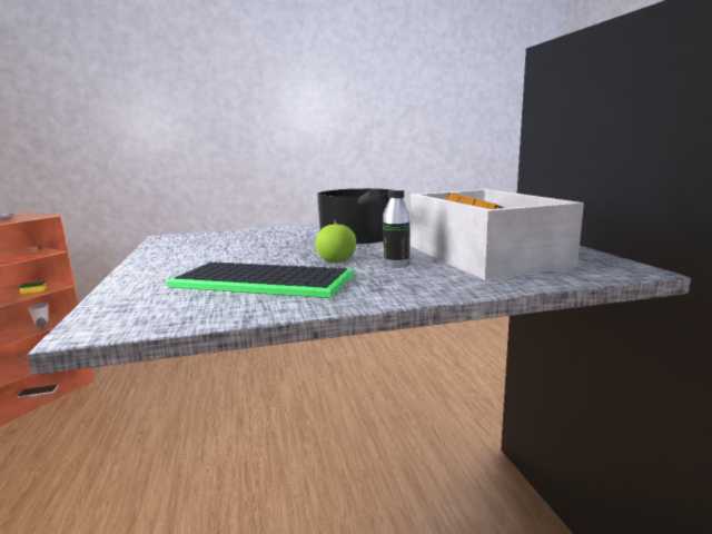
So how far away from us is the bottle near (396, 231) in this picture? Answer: 86.6 centimeters
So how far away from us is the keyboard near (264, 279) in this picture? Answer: 77.1 centimeters
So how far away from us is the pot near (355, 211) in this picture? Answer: 108.2 centimeters
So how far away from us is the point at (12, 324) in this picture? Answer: 228.9 centimeters
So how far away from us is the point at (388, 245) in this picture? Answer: 87.9 centimeters
